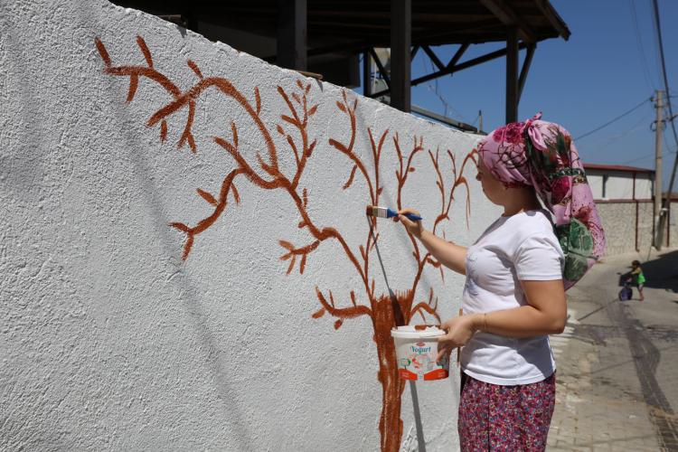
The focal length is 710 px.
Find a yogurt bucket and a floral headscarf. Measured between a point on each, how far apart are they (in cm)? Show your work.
Yogurt bucket: at (419, 353), depth ≈ 265.8 cm
Floral headscarf: at (552, 185), depth ≈ 242.3 cm
Offset in the image plane ≈ 75.1 cm
Depth offset = 265.8 − 242.3 = 23.5 cm
Straight-line distance = √(offset in the image plane² + depth offset²) = √(75.1² + 23.5²) = 78.7 cm
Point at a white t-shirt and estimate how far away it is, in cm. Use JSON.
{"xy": [504, 291], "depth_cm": 243.1}
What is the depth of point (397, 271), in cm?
329.6
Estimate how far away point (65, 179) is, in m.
1.93
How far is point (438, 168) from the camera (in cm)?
375.6
